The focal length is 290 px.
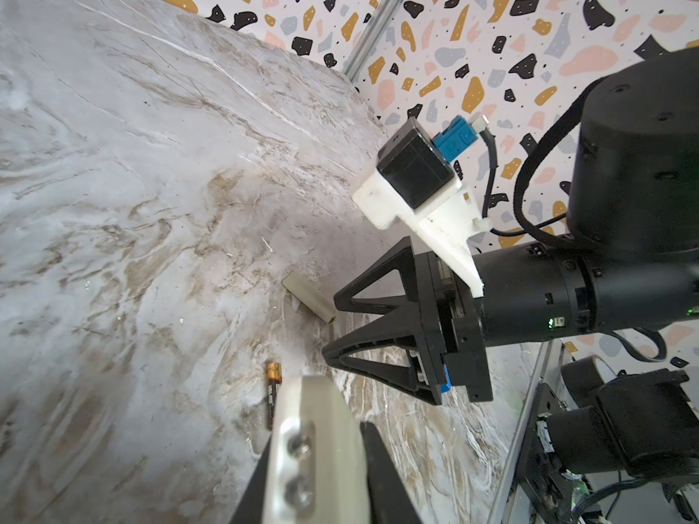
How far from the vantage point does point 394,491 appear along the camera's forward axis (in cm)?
6.6

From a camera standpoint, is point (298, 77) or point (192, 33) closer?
point (192, 33)

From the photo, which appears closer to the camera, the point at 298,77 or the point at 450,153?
the point at 450,153

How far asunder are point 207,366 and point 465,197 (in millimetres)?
192

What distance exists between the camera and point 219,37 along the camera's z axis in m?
0.454

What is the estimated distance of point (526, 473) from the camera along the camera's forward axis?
0.327 m

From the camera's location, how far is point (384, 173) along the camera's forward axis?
0.150 metres

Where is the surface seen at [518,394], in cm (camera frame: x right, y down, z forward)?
(23.2, 17.4, 42.8)

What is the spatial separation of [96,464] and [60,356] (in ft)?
0.189

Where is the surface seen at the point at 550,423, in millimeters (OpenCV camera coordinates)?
(245, 187, 382)

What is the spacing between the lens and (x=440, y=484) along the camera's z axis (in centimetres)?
26.2

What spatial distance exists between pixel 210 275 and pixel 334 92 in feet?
1.769

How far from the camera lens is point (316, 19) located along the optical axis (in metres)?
0.636

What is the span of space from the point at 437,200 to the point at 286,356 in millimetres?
159

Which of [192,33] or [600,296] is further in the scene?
[192,33]

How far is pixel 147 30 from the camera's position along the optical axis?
0.351 metres

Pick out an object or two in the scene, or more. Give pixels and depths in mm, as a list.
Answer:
- remote control (315, 398): 68 mm

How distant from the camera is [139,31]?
34.1 cm
